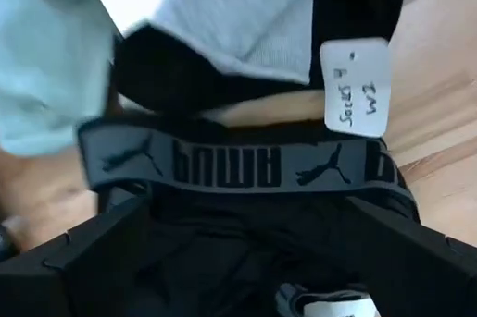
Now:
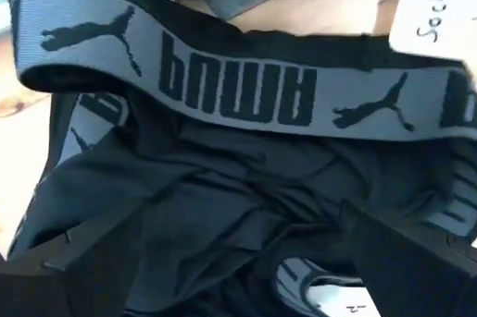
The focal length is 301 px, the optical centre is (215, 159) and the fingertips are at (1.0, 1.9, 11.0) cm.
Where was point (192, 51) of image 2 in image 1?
[192, 146]
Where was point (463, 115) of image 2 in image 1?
[377, 171]
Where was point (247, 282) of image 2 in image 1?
[262, 308]
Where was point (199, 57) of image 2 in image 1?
[198, 149]
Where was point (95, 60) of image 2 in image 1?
[133, 172]
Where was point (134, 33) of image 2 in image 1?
[155, 148]
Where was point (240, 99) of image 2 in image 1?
[229, 174]
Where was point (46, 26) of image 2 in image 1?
[103, 156]
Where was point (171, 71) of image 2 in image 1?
[180, 164]
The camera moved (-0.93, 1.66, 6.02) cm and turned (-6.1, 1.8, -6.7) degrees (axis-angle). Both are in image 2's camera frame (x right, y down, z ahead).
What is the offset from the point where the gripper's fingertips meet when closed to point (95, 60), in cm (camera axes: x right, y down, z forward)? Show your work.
Same point in image 1: (133, 172)
Lens distortion: small
Corrected for the turn = (133, 172) rotated by (6.1, -1.8, 6.7) degrees = (123, 130)
Parallax in y = 130 - 60 = 70 px
Pixels from centre = 130 - 159 = -29 px
Depth = (focal length * move down - pixels from centre * move ahead) / parallax = (301 * 1.66 - (-29) * 6.02) / 70 = (499.66 - (-174.58)) / 70 = 674.24 / 70 = 9.6 cm
Right of the camera = (x - centre x) * depth / focal length = (95 - 215) * 9.6 / 301 = -3.8 cm
Down from the camera = (y - centre y) * depth / focal length = (60 - 159) * 9.6 / 301 = -3.2 cm
From the fingertips = (right, down, depth) - fingertips = (-3.8, -3.2, 9.6) - (1.0, 1.9, 11.0) = (-4.8, -5.1, -1.4) cm
Between the fingers? no
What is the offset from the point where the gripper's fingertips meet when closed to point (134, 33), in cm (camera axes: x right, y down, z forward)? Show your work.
Same point in image 1: (155, 148)
Lens distortion: small
Corrected for the turn = (155, 148) rotated by (6.1, -1.8, 6.7) degrees = (148, 108)
Parallax in y = 108 - 33 = 75 px
Pixels from centre = 108 - 159 = -51 px
Depth = (focal length * move down - pixels from centre * move ahead) / parallax = (301 * 1.66 - (-51) * 6.02) / 75 = (499.66 - (-307.02)) / 75 = 806.68 / 75 = 10.8 cm
Right of the camera = (x - centre x) * depth / focal length = (134 - 215) * 10.8 / 301 = -2.9 cm
Down from the camera = (y - centre y) * depth / focal length = (33 - 159) * 10.8 / 301 = -4.5 cm
From the fingertips = (right, down, depth) - fingertips = (-2.9, -4.5, 10.8) - (1.0, 1.9, 11.0) = (-3.9, -6.4, -0.2) cm
Between the fingers? no
